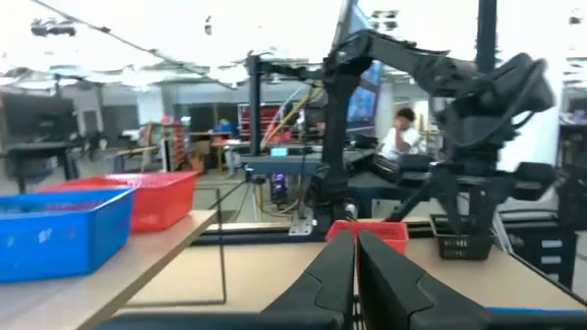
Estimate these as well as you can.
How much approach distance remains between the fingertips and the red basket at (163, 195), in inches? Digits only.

10.9

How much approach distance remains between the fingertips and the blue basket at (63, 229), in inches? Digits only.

5.8

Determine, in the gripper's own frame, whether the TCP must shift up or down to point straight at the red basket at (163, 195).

down

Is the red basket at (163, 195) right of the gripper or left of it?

left

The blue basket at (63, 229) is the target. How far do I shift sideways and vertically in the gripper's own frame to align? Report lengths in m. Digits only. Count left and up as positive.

(0.231, -0.072)

